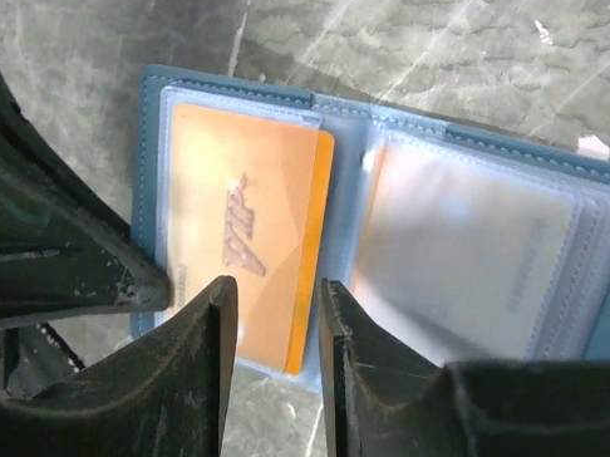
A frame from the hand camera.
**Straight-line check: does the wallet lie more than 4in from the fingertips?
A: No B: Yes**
A

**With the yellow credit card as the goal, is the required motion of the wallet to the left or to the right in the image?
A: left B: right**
A

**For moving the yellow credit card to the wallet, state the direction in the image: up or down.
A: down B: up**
A

